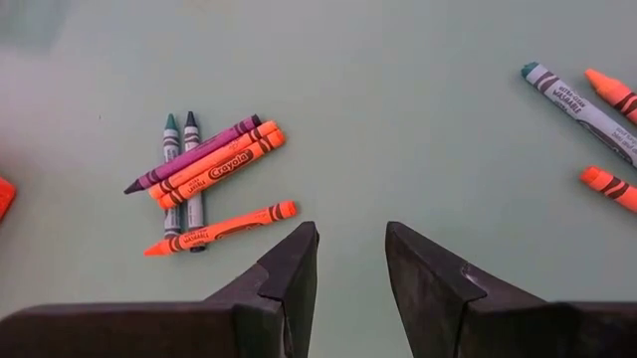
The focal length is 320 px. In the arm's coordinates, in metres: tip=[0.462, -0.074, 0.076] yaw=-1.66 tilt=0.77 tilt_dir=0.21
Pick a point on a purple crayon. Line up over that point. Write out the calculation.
Purple crayon: pixel (166, 169)
Spot straight below the gripper: (373, 261)
Error right in the picture ≈ -0.117 m
Error up in the picture ≈ 0.054 m
Picture right, in the arm's axes = (cos(yaw), sin(yaw)) = (cos(-1.66), sin(-1.66)) = (-0.089, -0.996)
Picture up, in the arm's axes = (-sin(yaw), cos(yaw)) = (0.996, -0.089)
Move = error right × picture right + error up × picture up = -0.117 × (-0.089, -0.996) + 0.054 × (0.996, -0.089) = (0.064, 0.112) m
New position = tip + move = (0.462, -0.074) + (0.064, 0.112) = (0.526, 0.038) m
Distance to move = √(0.064² + 0.112²) = 0.129 m
Lined up to begin with (within 0.02 m)? 0.129 ≥ 0.02, so no
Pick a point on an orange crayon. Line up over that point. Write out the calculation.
Orange crayon: pixel (280, 212)
Spot straight below the gripper: (373, 261)
Error right in the picture ≈ -0.049 m
Error up in the picture ≈ 0.027 m
Picture right, in the arm's axes = (cos(yaw), sin(yaw)) = (cos(-1.66), sin(-1.66)) = (-0.089, -0.996)
Picture up, in the arm's axes = (-sin(yaw), cos(yaw)) = (0.996, -0.089)
Move = error right × picture right + error up × picture up = -0.049 × (-0.089, -0.996) + 0.027 × (0.996, -0.089) = (0.031, 0.046) m
New position = tip + move = (0.462, -0.074) + (0.031, 0.046) = (0.493, -0.028) m
Distance to move = √(0.031² + 0.046²) = 0.055 m
Lined up to begin with (within 0.02 m)? 0.055 ≥ 0.02, so no
